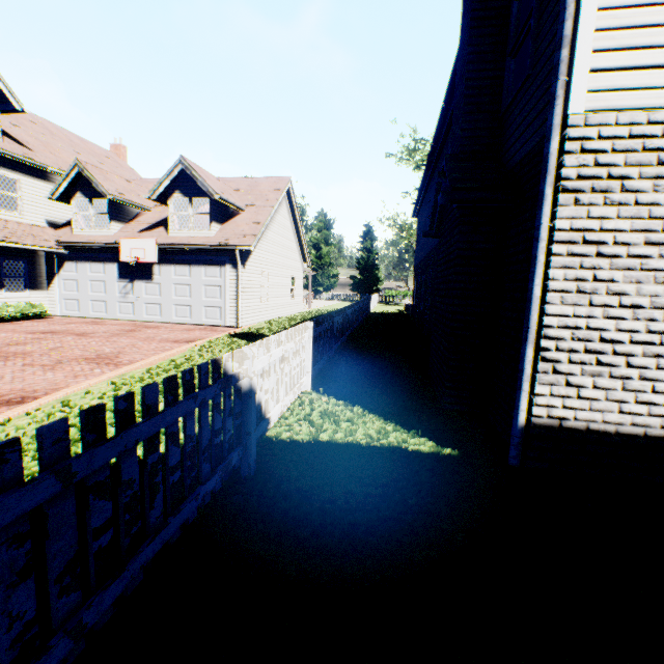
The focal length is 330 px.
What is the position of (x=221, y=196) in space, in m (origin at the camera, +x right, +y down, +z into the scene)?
(-4.54, -5.57, 13.65)

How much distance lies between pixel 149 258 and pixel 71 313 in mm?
5501

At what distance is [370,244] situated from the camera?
50.8 metres

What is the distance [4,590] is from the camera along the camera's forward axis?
132 centimetres

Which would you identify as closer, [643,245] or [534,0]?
[643,245]

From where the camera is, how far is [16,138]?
15328 mm

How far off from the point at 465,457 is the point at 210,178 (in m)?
15.3

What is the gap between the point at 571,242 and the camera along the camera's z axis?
320 centimetres

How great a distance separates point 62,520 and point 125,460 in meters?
0.39

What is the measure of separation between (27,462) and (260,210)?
14.1 m

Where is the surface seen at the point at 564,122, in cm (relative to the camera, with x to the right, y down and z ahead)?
(220, -197, 313)

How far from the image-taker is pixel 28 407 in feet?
17.9

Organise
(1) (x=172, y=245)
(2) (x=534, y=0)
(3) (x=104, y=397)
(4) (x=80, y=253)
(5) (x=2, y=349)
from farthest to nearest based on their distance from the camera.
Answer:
1. (4) (x=80, y=253)
2. (1) (x=172, y=245)
3. (5) (x=2, y=349)
4. (3) (x=104, y=397)
5. (2) (x=534, y=0)

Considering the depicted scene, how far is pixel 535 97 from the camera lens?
3848 millimetres

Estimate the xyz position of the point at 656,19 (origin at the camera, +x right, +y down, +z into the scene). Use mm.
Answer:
(2810, -2711, 2877)

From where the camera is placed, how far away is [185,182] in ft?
47.4

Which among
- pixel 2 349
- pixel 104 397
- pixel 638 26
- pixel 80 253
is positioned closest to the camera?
pixel 638 26

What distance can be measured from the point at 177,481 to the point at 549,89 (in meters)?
5.12

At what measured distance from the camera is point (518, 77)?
193 inches

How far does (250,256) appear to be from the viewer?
1498cm

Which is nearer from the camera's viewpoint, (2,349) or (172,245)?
(2,349)

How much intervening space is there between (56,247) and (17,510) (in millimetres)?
18390

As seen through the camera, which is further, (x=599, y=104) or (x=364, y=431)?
(x=364, y=431)
